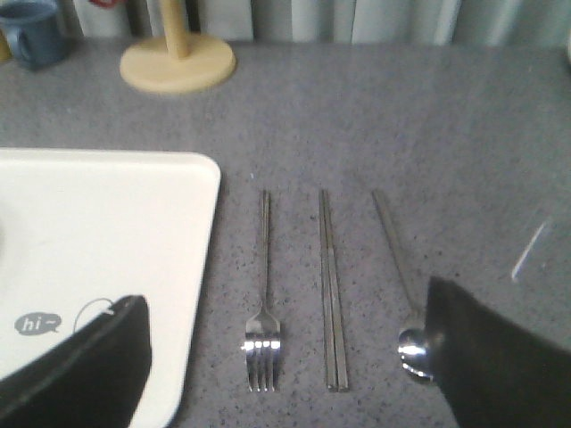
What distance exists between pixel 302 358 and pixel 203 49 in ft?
1.435

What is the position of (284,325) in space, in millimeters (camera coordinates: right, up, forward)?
(1, -89, 319)

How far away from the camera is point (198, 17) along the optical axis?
2.084ft

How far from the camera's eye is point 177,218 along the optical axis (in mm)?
387

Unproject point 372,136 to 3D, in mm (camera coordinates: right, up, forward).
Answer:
(97, 72, 475)

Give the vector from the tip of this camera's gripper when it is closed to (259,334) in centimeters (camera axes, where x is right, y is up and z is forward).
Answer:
(-2.0, -6.1, 19.5)

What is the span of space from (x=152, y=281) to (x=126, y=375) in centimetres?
25.3

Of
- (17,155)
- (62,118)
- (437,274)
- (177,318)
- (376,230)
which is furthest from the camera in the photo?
(62,118)

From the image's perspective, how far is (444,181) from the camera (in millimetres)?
426

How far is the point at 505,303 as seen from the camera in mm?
333

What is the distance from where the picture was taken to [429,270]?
353 mm

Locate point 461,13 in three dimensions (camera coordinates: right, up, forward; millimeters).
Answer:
(252, 267, 623)

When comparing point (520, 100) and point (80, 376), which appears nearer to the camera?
point (80, 376)

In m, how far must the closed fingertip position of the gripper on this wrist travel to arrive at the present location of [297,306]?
0.218

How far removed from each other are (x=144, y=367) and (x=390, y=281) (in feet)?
0.870

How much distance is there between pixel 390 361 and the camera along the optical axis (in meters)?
0.302

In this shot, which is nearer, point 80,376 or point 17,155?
point 80,376

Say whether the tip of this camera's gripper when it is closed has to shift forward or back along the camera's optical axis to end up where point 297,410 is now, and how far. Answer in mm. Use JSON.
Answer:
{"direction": "forward", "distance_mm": 163}

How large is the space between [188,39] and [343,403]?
1.662 feet

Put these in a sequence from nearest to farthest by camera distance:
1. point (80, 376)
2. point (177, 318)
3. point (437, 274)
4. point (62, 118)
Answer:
1. point (80, 376)
2. point (177, 318)
3. point (437, 274)
4. point (62, 118)

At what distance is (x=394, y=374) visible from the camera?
29.5 cm

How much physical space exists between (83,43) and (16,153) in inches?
10.14

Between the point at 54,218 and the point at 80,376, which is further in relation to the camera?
the point at 54,218

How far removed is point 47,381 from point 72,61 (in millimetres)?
597

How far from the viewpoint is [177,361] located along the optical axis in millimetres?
299

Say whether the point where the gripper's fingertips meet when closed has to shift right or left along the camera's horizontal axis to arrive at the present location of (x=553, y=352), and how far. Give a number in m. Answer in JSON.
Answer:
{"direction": "right", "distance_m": 0.046}

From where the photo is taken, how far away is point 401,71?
572 millimetres
